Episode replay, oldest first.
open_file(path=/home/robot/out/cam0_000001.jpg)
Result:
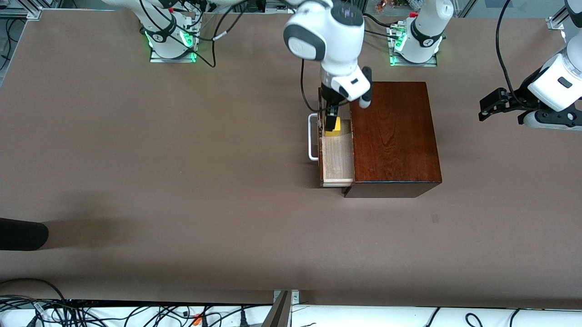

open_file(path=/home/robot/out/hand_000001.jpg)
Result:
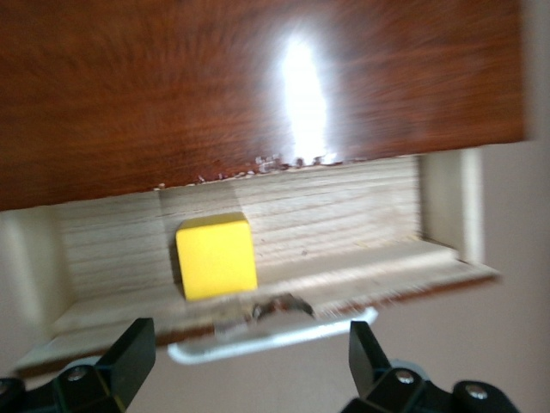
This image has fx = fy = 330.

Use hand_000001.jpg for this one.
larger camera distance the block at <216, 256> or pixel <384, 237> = pixel <384, 237>
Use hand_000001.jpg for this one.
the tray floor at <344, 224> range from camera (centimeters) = 29.1
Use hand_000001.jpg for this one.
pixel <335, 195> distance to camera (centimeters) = 28.7
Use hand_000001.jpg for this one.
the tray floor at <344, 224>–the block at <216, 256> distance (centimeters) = 11.8
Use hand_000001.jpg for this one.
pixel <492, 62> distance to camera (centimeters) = 20.7
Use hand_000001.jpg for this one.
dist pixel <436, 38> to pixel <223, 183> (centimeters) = 17.6
